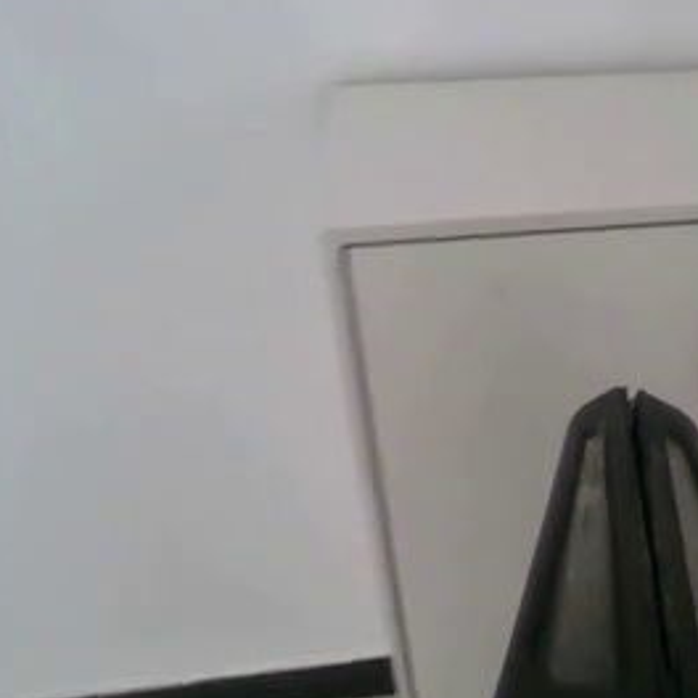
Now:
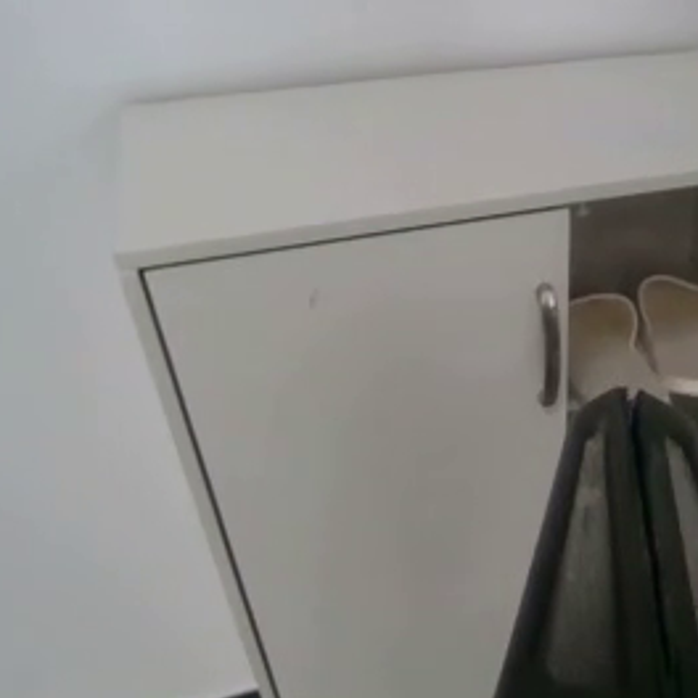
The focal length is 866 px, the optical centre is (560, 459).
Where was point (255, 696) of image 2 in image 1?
[386, 662]
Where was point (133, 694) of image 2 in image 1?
[269, 643]
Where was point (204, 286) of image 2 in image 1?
[402, 267]
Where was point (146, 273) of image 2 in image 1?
[349, 250]
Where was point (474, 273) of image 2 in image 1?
[661, 277]
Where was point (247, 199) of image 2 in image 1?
[448, 185]
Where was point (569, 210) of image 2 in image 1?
out of view
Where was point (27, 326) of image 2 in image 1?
[222, 287]
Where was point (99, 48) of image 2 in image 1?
[319, 30]
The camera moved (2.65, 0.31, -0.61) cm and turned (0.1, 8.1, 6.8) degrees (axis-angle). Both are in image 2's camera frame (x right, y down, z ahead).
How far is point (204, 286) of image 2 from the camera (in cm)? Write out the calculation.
Same point in image 1: (402, 267)
Lens distortion: small
Without the rotation = (402, 267) rotated by (-0.1, -8.1, -6.8) degrees = (249, 289)
Disparity in x = 249 - 204 = 45 px
Pixels from centre = 249 - 560 = -311 px
Depth = (focal length * move right - pixels from centre * move ahead) / disparity = (866 * 2.65 - (-311) * (-0.61)) / 45 = (2294.9 - 189.71) / 45 = 2105.19 / 45 = 46.8 cm
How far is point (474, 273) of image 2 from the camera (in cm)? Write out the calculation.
Same point in image 1: (661, 277)
Lens distortion: small
Without the rotation = (661, 277) rotated by (-0.1, -8.1, -6.8) degrees = (516, 276)
Disparity in x = 516 - 474 = 42 px
Pixels from centre = 516 - 560 = -44 px
Depth = (focal length * move right - pixels from centre * move ahead) / disparity = (866 * 2.65 - (-44) * (-0.61)) / 42 = (2294.9 - 26.84) / 42 = 2268.06 / 42 = 54.0 cm
